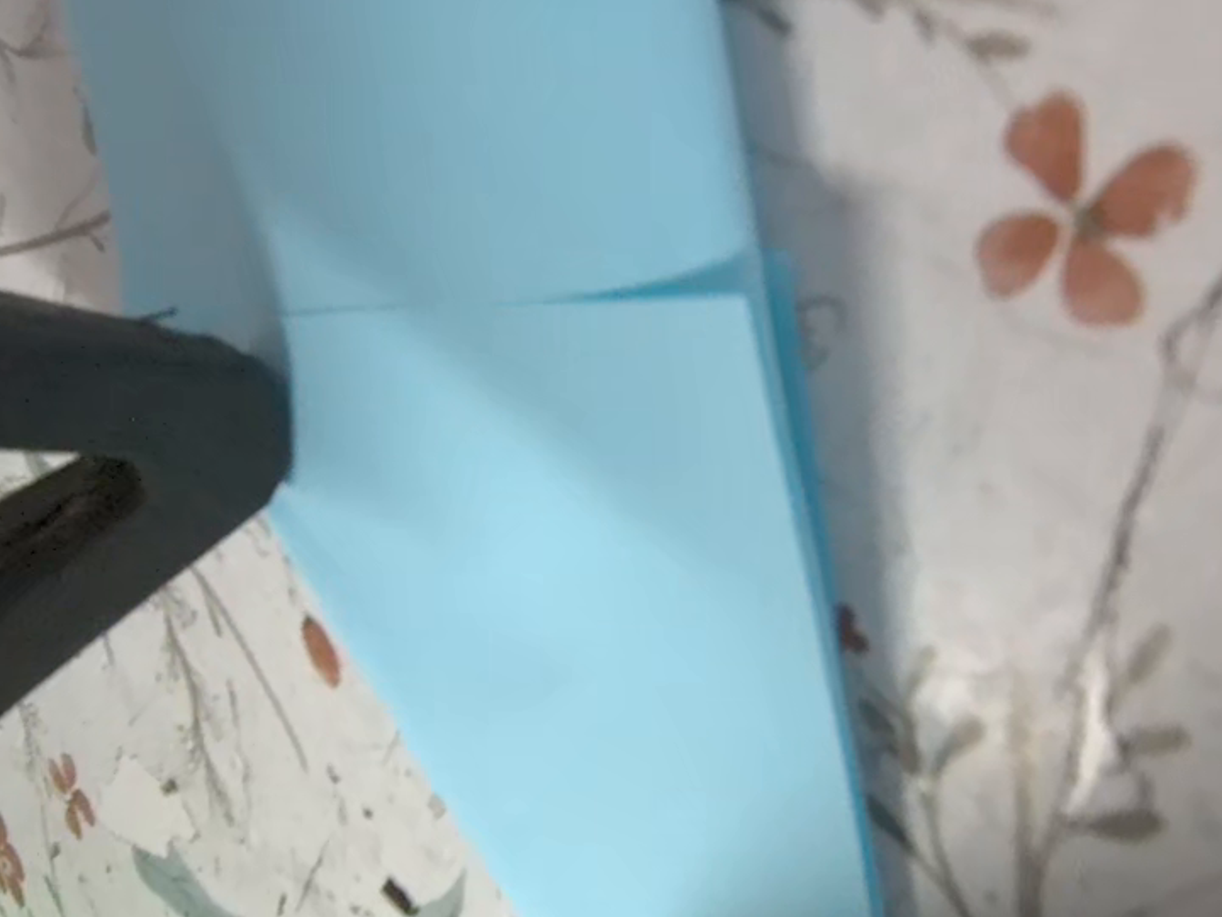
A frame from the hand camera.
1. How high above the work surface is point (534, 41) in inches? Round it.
0 inches
